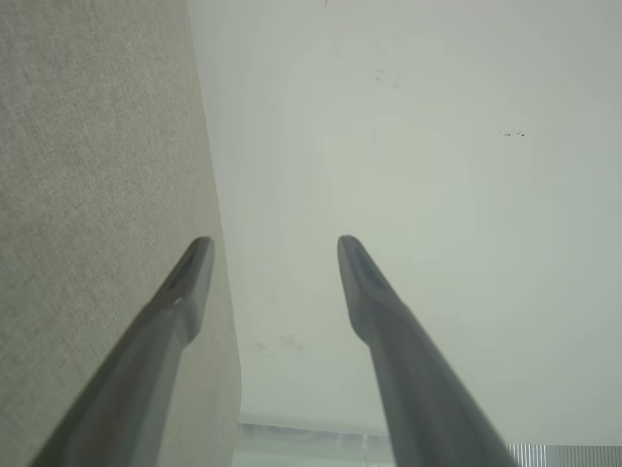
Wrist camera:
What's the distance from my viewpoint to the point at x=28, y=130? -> about 125 mm
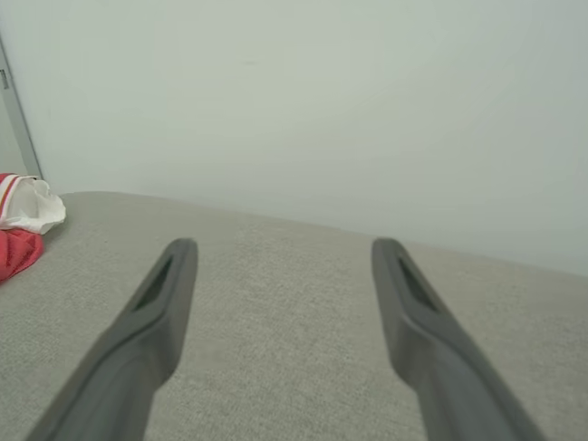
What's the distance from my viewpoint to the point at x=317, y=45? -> about 596 mm
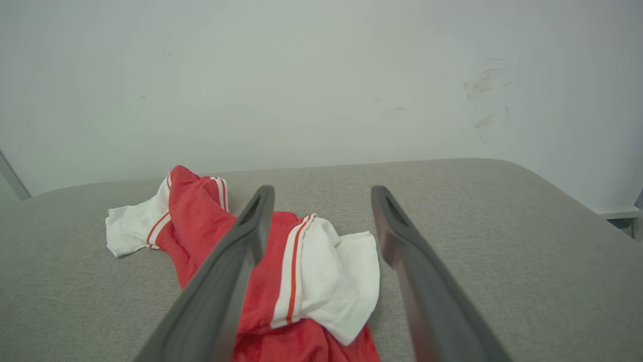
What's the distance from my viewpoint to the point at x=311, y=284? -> about 202 mm
